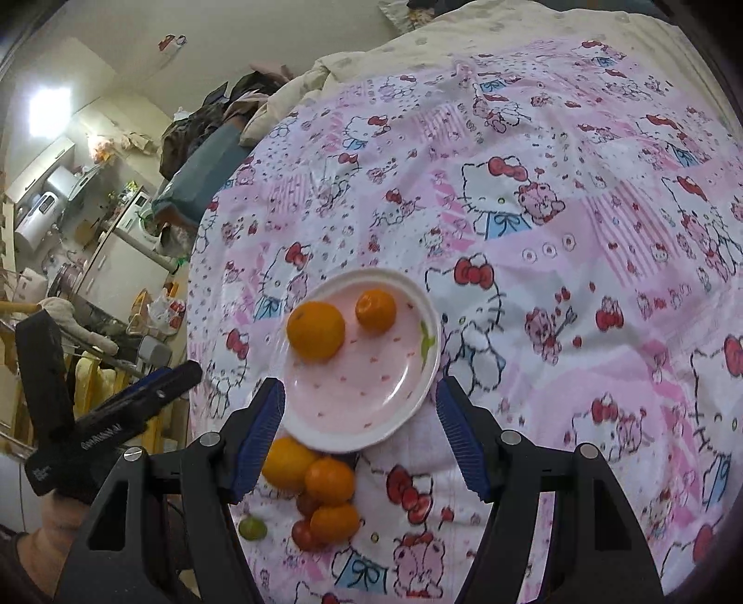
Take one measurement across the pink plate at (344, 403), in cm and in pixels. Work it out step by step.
Real span ≈ 19.3 cm
Edges: (297, 439), (415, 283)
Apparent span = √((415 − 297)² + (439 − 283)²) = 196 px
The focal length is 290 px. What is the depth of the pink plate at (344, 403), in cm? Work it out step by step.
Depth = focal length × real span / apparent span = 290 × 19.3 / 196 = 28.6 cm
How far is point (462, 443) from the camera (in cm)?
8.4
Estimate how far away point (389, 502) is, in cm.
20.6
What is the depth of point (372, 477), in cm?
22.8
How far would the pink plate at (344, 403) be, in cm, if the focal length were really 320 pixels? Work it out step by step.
Depth = focal length × real span / apparent span = 320 × 19.3 / 196 = 31.5 cm
